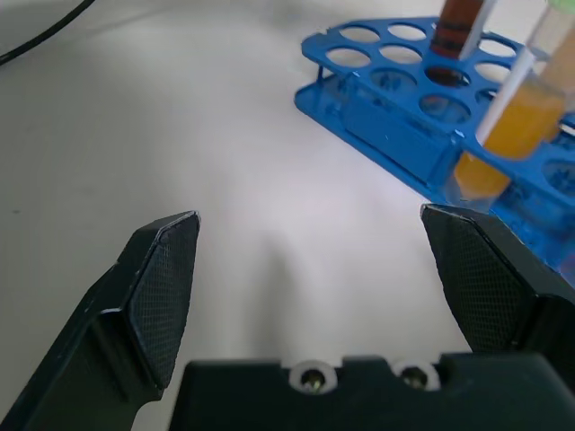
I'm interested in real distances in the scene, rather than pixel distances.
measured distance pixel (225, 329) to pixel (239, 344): 0.9 centimetres
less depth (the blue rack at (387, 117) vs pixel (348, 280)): pixel (348, 280)
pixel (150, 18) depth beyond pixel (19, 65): 6.2 centimetres
